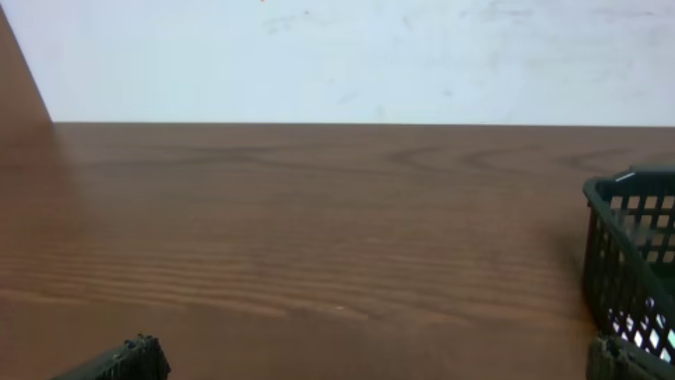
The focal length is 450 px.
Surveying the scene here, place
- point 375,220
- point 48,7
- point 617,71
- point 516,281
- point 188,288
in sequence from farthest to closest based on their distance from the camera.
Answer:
point 48,7, point 617,71, point 375,220, point 188,288, point 516,281

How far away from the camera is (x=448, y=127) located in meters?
0.593

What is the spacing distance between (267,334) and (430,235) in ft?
0.545

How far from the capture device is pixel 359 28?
555mm

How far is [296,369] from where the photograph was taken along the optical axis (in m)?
0.291

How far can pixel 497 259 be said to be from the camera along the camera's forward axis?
0.365m

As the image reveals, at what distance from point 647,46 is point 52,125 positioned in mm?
813

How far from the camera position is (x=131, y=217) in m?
0.463

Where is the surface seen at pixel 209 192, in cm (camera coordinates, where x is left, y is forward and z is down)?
(13.5, 49.6, 0.2)

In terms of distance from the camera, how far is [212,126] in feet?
2.136

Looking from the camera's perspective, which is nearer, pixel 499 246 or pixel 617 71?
pixel 499 246

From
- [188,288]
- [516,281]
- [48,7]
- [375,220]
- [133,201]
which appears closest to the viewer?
[516,281]

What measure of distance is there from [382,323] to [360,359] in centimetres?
3.5

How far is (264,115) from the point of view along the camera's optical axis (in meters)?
0.642

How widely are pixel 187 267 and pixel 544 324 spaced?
0.931 ft

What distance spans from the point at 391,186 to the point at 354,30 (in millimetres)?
210

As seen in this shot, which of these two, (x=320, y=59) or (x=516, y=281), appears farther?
(x=320, y=59)

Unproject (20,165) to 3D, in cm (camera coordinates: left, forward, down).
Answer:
(38.9, 58.5, -3.0)

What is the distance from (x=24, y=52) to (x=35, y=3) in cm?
7.7

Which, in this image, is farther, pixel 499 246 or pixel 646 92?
pixel 646 92

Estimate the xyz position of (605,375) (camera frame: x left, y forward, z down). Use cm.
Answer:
(-5.2, 8.3, 3.6)

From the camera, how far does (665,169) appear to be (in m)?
0.291

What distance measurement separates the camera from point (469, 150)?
0.533 m
